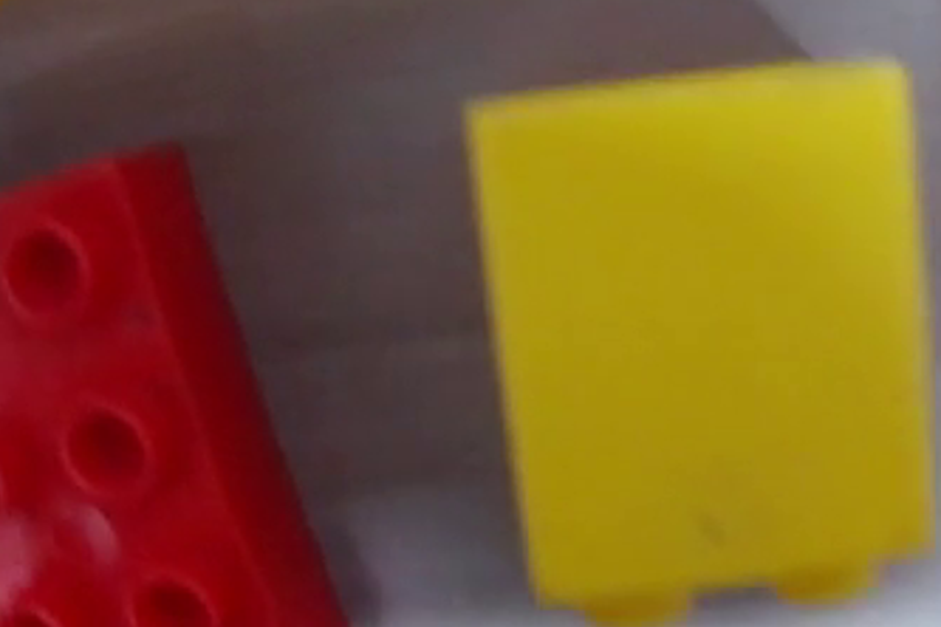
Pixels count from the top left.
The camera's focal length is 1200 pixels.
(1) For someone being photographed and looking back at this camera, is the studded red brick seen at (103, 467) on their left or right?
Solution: right
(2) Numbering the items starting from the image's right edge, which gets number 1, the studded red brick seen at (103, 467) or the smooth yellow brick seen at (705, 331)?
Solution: the smooth yellow brick
